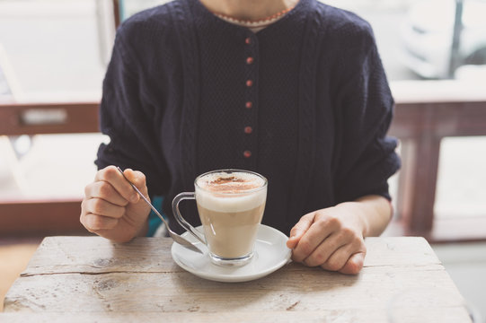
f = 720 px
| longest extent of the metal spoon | 0.156 m. |
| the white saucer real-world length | 0.142 m. |
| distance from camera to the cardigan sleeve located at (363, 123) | 1.112 m. |
